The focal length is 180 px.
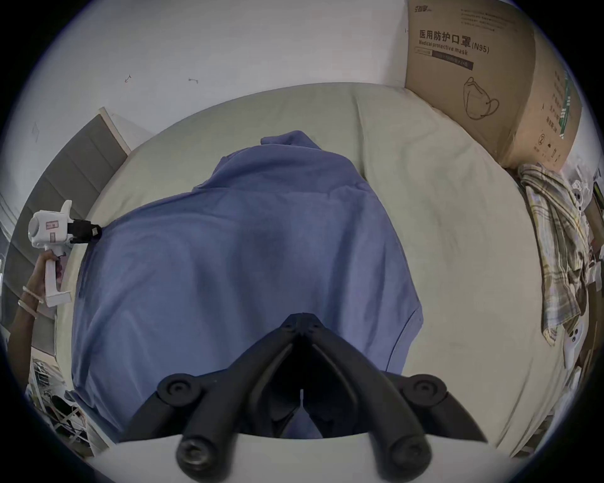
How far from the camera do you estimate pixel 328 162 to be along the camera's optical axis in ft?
0.65

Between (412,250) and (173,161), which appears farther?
(173,161)

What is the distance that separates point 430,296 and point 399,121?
361mm

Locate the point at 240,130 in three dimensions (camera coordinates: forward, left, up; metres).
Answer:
(0.335, 0.136, 0.247)

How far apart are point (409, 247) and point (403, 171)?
120 mm

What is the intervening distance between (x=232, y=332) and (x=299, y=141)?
0.25 m

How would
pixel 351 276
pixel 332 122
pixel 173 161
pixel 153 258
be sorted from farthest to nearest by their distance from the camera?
pixel 173 161 → pixel 332 122 → pixel 153 258 → pixel 351 276

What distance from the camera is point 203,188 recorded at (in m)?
0.22

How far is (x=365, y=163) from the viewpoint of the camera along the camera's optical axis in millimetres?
221

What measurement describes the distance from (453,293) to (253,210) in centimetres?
22.7

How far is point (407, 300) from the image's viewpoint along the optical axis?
13.1 cm

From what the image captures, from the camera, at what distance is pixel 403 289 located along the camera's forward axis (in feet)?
0.45

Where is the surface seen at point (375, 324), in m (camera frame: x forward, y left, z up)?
(0.126, -0.059, -0.067)

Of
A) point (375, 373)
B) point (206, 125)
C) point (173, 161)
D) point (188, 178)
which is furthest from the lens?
point (206, 125)

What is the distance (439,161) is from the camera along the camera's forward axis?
0.22 m

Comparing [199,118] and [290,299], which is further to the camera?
[199,118]

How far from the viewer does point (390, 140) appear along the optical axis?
25.1cm

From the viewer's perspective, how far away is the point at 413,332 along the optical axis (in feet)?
0.38

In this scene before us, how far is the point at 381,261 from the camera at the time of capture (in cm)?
15.0

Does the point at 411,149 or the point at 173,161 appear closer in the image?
the point at 411,149

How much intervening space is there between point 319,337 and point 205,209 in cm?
20.3

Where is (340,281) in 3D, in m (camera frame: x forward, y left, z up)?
(0.146, -0.032, -0.033)

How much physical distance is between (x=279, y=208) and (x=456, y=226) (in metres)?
0.21
